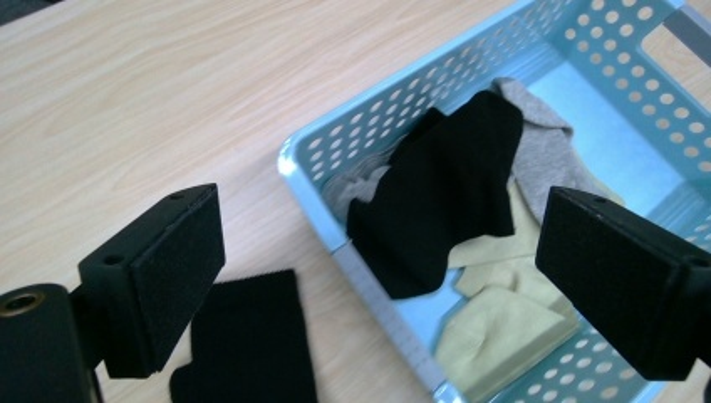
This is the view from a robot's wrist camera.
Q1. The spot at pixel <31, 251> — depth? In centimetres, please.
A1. The camera sees the spot at pixel <31, 251> at a depth of 25.0 cm.

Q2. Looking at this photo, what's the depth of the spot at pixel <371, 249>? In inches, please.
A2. The spot at pixel <371, 249> is at a depth of 9.4 in.

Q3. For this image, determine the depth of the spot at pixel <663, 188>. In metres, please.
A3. The spot at pixel <663, 188> appears at a camera distance of 0.299 m.

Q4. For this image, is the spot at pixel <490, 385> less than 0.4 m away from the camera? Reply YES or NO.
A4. YES

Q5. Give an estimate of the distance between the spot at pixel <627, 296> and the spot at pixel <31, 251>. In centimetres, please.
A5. Between the spot at pixel <627, 296> and the spot at pixel <31, 251>, the distance is 33.2 cm.

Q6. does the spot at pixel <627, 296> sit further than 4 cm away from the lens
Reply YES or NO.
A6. YES

